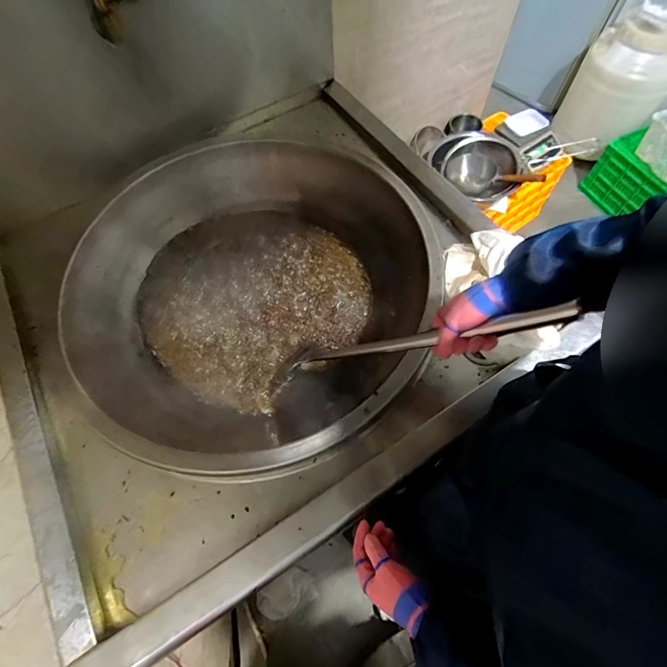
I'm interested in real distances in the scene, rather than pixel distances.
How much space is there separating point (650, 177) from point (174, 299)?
77.37 inches

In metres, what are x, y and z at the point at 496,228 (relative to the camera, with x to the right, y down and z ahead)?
(0.335, -0.216, 0.753)

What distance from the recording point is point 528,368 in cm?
62.6

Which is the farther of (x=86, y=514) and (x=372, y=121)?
(x=372, y=121)

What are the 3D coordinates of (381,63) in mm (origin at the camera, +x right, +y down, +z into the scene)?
(170, -946, 1282)

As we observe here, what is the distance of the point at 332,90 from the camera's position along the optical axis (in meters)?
1.041

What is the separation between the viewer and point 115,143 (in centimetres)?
99.2

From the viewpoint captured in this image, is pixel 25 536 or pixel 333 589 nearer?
pixel 25 536

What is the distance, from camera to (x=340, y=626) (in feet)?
3.647

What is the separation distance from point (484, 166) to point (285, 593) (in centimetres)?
164.0

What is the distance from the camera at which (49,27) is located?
2.708 feet

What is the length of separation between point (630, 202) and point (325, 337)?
1731 mm

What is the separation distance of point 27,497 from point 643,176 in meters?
2.276

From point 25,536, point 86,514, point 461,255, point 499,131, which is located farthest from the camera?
point 499,131

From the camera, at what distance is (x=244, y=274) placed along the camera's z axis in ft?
2.907

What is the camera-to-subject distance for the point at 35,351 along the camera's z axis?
75.4 centimetres

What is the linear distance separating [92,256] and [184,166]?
12.81 inches

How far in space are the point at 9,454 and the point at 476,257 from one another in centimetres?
89.7

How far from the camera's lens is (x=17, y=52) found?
2.782ft

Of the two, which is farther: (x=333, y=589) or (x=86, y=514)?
(x=333, y=589)

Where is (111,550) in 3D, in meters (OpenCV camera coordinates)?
(-0.345, 0.337, 0.568)

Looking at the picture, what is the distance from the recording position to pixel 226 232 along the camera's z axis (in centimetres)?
93.9

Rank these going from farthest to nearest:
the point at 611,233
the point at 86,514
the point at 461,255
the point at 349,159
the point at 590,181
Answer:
the point at 590,181 → the point at 349,159 → the point at 461,255 → the point at 86,514 → the point at 611,233
